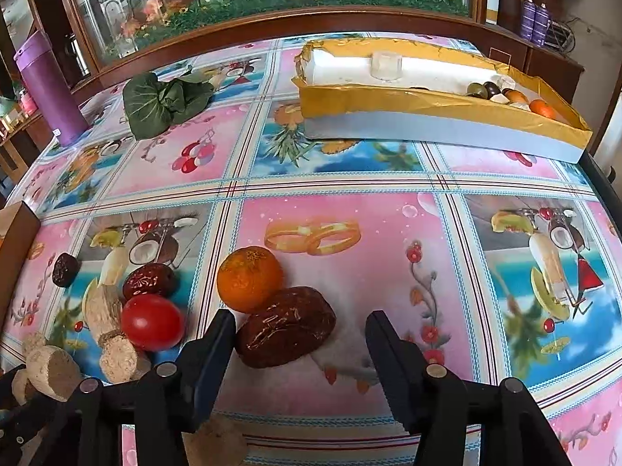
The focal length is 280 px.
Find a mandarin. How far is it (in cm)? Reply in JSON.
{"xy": [250, 278], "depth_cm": 12.0}
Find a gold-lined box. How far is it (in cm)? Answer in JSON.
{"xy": [394, 103], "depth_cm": 16.7}
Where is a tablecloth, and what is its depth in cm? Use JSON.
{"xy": [349, 165], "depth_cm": 19.0}
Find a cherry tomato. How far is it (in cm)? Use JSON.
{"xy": [152, 321], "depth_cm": 11.2}
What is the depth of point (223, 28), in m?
0.848
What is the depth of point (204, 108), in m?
0.280
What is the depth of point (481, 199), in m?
0.158
